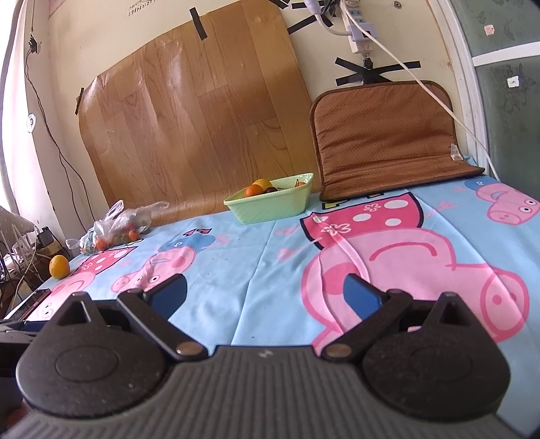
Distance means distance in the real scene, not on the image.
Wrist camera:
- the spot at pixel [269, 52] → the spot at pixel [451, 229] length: 53 centimeters.
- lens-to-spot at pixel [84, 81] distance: 63 centimeters.
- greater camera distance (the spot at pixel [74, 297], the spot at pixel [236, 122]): The spot at pixel [236, 122].
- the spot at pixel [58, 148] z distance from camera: 70 centimeters.
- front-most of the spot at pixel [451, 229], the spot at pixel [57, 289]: The spot at pixel [451, 229].
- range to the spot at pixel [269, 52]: 51 centimeters.
